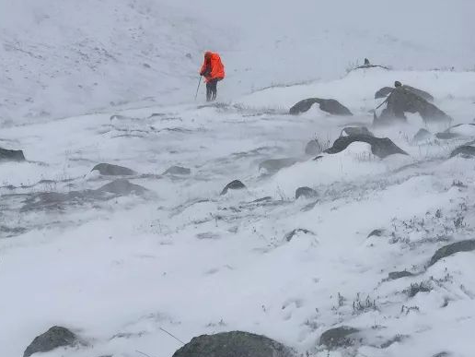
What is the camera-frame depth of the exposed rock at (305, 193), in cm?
1079.7
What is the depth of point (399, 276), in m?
6.504
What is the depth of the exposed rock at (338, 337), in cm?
539.5
